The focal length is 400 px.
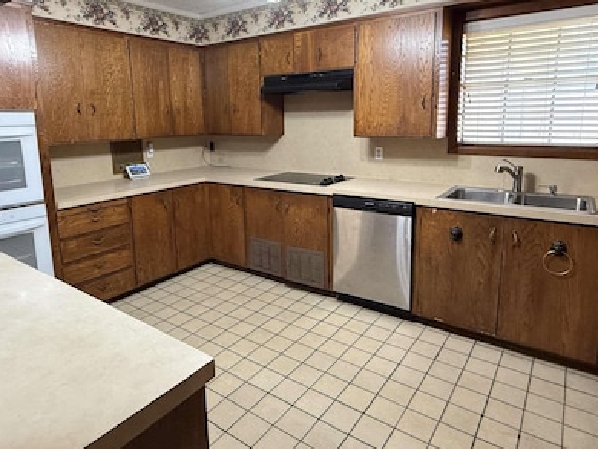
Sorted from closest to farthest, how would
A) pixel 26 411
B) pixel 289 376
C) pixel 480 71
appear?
1. pixel 26 411
2. pixel 289 376
3. pixel 480 71

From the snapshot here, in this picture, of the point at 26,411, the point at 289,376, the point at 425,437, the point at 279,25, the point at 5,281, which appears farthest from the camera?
the point at 279,25

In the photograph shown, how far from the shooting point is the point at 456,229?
99.3 inches

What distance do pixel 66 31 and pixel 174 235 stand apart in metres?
1.83

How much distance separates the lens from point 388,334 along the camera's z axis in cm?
275

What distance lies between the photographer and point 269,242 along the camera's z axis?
3.48 meters

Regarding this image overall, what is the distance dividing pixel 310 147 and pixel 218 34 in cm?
148

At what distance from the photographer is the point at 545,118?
8.64 feet

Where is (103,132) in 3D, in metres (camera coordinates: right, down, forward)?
(-1.62, -0.77, 3.16)

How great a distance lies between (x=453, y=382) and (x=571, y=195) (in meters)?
1.40

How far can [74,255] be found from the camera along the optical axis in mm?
2873

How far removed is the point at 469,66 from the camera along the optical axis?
2.79 metres

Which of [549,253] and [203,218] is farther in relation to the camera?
[203,218]

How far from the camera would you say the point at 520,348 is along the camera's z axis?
8.36 ft

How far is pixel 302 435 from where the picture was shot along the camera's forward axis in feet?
6.34

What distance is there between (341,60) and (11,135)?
232cm

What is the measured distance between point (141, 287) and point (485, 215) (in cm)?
273

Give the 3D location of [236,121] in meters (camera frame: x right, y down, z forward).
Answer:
(-0.61, -1.02, 3.77)

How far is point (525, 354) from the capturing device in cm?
253

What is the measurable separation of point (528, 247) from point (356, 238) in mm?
1089

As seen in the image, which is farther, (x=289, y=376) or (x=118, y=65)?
(x=118, y=65)

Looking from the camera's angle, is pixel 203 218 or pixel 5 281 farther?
pixel 203 218

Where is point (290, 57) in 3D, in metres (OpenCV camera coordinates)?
(-0.07, -1.45, 3.26)
